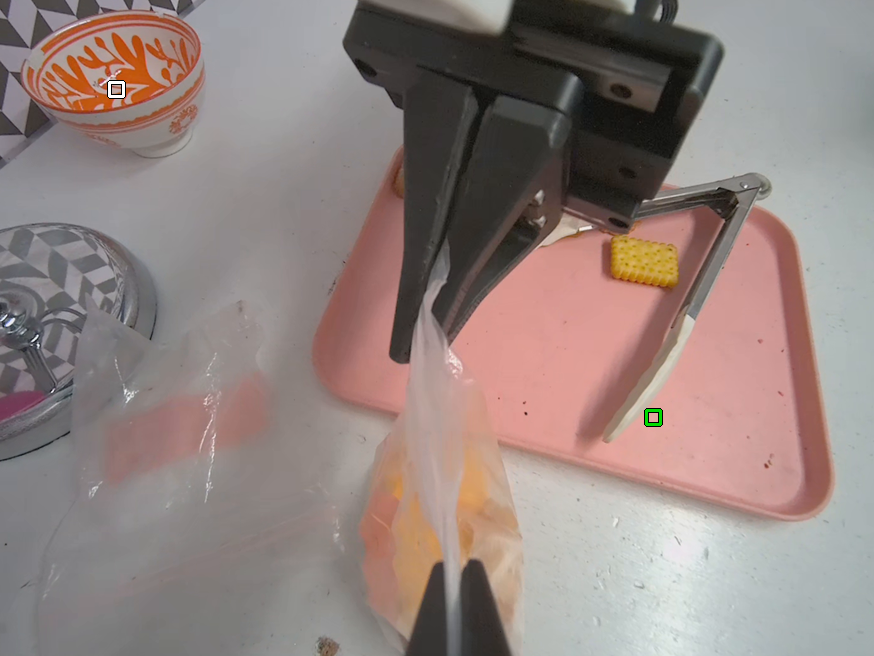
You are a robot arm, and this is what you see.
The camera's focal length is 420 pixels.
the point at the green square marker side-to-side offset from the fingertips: right: 5.2 in
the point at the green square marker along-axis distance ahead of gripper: 5.5 in
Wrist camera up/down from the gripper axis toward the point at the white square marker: up
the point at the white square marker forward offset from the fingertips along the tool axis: 12.8 in
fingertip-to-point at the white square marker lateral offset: left: 10.1 in
